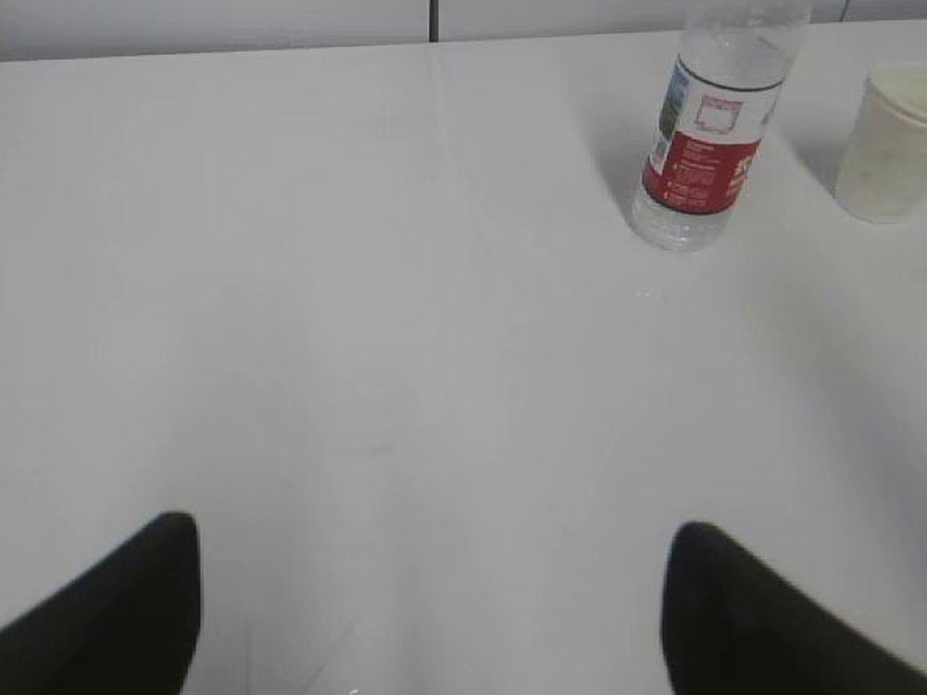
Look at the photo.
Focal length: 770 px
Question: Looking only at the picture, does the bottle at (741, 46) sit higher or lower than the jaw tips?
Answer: higher

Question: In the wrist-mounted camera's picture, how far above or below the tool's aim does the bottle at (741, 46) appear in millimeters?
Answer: 75 up

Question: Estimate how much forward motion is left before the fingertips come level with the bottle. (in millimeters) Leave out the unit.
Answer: 306

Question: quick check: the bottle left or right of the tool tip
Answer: right

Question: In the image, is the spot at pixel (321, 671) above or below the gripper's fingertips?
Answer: below

